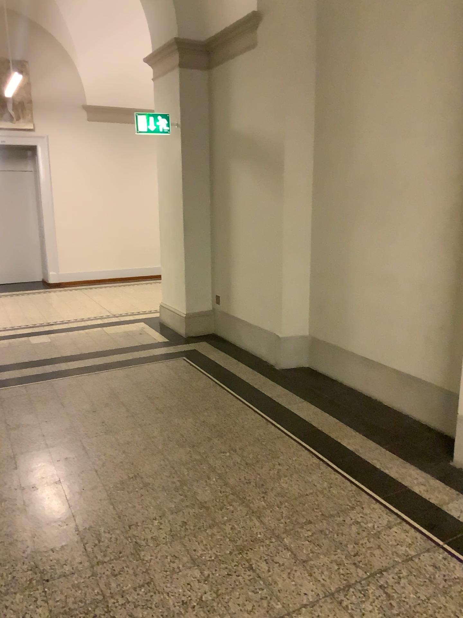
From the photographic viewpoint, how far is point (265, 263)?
15.2 ft

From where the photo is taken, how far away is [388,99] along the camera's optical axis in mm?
3496

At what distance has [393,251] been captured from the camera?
362cm

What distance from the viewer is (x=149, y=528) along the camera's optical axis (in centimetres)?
242

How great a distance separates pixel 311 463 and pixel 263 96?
3.07 metres

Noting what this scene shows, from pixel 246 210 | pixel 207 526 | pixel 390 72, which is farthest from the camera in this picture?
pixel 246 210

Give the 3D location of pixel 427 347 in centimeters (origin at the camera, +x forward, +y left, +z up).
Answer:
(346, -132, -31)

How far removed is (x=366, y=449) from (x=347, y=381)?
112 cm

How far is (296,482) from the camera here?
280 centimetres

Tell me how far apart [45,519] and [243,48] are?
420cm

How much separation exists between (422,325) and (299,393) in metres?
1.10

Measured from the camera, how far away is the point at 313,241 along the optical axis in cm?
445

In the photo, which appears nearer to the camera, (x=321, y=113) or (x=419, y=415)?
(x=419, y=415)

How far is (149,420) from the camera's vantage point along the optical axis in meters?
3.57

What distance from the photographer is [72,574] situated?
213 centimetres

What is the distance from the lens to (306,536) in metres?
2.36

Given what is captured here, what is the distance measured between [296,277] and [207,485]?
2.25 meters

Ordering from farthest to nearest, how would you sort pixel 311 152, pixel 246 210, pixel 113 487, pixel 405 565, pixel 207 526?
pixel 246 210
pixel 311 152
pixel 113 487
pixel 207 526
pixel 405 565

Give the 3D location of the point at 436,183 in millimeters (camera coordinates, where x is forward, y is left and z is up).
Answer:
(3215, -1291, 743)

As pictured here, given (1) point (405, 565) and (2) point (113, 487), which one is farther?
(2) point (113, 487)

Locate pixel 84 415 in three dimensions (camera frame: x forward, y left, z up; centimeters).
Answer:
(364, 104, -80)

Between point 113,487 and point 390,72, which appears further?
point 390,72

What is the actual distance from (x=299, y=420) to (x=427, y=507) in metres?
1.14
